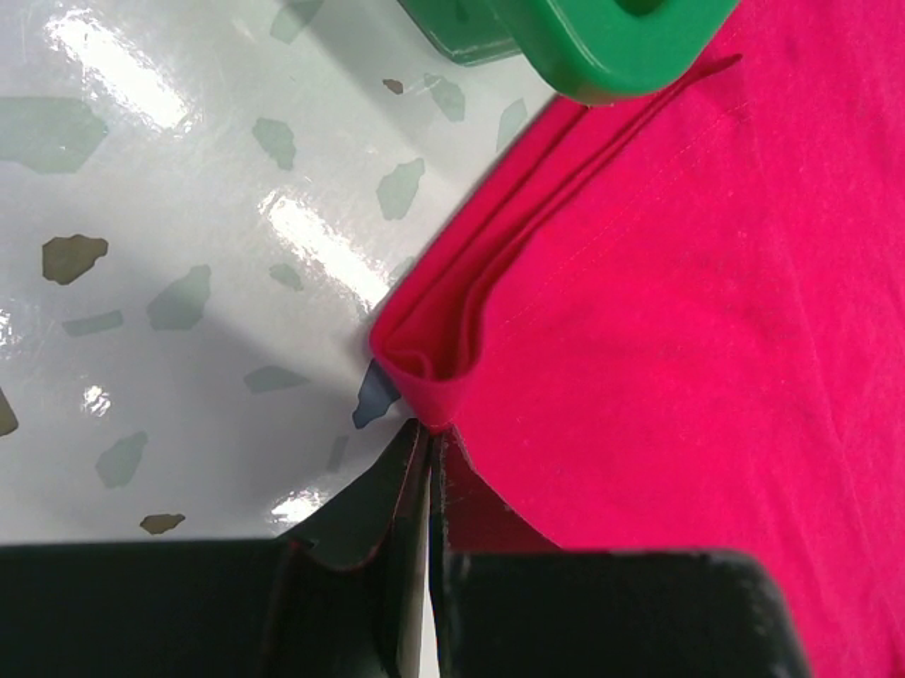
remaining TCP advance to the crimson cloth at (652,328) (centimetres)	4.6
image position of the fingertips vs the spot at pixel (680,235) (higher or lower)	lower
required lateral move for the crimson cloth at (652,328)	right
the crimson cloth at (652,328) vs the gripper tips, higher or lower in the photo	higher
